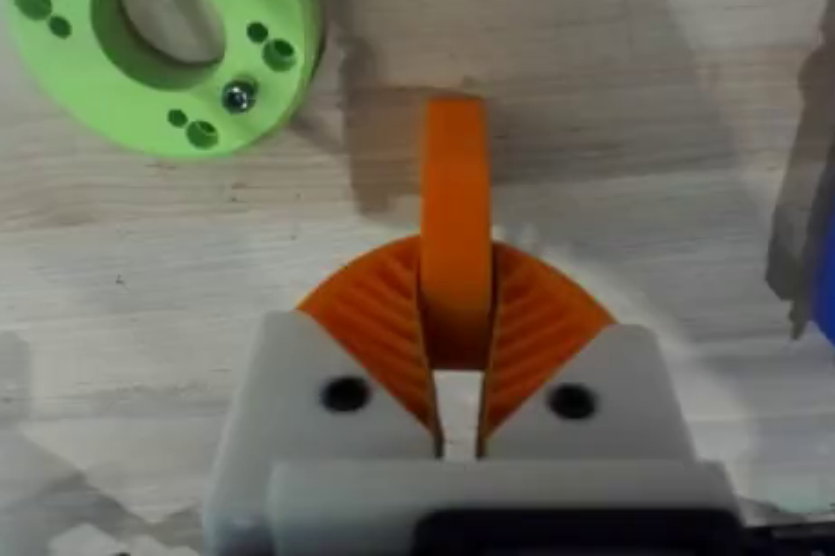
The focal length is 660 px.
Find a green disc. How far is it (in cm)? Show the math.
Pixel: (174, 109)
Opposite edges: (11, 30), (319, 30)
Size in the image = 319 − 11 = 308 px
True size ≈ 8.8 cm
Distance = focal length × true size / size in the image = 660 × 8.8 / 308 = 18.9 cm
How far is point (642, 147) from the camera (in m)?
0.24
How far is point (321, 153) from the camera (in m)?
0.24
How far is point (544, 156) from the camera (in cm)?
24.0
